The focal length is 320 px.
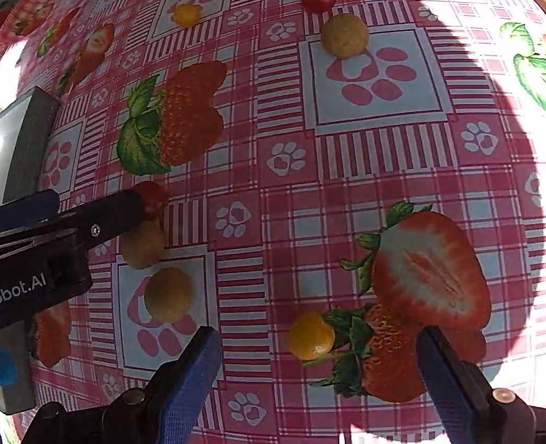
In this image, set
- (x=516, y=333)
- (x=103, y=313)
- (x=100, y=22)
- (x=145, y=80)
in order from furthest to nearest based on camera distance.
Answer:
(x=100, y=22)
(x=145, y=80)
(x=103, y=313)
(x=516, y=333)

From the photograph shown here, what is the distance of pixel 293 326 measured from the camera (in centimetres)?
12.7

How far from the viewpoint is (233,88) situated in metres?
0.177

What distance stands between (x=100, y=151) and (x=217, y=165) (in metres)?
0.107

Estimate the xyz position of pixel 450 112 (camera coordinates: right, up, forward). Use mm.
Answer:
(85, 56, 134)

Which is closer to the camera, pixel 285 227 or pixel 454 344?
pixel 454 344

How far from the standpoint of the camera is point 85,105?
0.752ft

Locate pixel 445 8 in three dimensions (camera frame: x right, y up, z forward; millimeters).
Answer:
(102, 140, 148)

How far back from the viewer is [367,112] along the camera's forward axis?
149mm

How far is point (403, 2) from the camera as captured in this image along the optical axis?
6.20 inches

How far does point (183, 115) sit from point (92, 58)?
17.0 centimetres

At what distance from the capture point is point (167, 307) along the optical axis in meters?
0.139

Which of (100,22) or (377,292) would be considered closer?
(377,292)

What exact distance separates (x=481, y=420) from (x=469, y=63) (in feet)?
0.558

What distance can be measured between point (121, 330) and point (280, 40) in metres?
0.198

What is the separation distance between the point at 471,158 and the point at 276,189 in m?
0.095

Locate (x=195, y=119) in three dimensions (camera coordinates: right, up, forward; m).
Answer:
(-0.047, 0.061, 0.181)

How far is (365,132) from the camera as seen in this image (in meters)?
0.147

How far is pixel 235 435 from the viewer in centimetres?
13.5

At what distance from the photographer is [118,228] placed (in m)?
0.129

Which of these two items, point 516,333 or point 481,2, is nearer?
point 516,333

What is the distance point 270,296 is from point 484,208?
107mm

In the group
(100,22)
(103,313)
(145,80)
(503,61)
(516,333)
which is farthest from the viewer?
(100,22)
